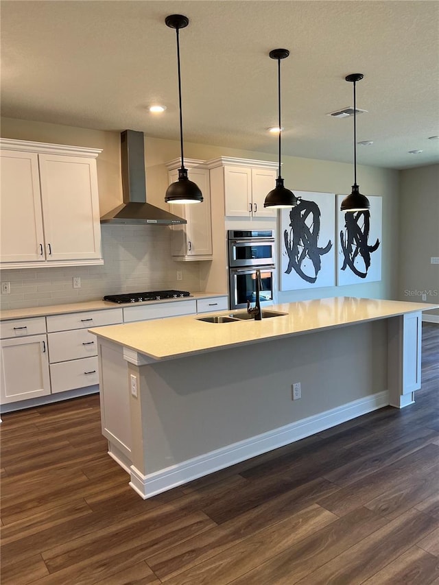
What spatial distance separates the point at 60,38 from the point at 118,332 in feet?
6.15

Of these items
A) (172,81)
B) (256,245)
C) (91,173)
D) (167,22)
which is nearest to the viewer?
(167,22)

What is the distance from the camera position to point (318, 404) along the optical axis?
3352 mm

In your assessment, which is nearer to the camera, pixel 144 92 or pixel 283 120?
pixel 144 92

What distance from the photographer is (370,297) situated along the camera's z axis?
7676 millimetres

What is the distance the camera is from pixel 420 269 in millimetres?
7848

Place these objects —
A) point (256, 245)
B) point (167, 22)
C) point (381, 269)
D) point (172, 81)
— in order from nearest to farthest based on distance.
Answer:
point (167, 22) → point (172, 81) → point (256, 245) → point (381, 269)

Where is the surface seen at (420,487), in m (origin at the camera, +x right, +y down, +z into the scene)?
(1.19, 1.16, 2.53)

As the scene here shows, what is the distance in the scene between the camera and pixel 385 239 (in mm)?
7859

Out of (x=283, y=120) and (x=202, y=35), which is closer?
(x=202, y=35)

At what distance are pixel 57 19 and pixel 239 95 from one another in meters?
1.70

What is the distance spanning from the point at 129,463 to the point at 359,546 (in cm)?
147

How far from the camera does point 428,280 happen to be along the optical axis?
7.73 metres

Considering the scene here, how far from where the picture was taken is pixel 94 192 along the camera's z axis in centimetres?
438

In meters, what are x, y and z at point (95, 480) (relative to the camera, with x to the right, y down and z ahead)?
(-0.78, 1.19, 2.71)

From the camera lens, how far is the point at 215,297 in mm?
5031

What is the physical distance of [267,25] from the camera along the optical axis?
8.39ft

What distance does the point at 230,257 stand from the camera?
16.8ft

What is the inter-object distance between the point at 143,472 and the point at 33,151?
3.06 m

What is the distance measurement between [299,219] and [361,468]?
4.34 meters

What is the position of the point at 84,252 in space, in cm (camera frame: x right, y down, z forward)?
(-138, -41, 436)

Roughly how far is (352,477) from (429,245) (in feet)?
20.2

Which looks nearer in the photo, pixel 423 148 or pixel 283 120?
pixel 283 120
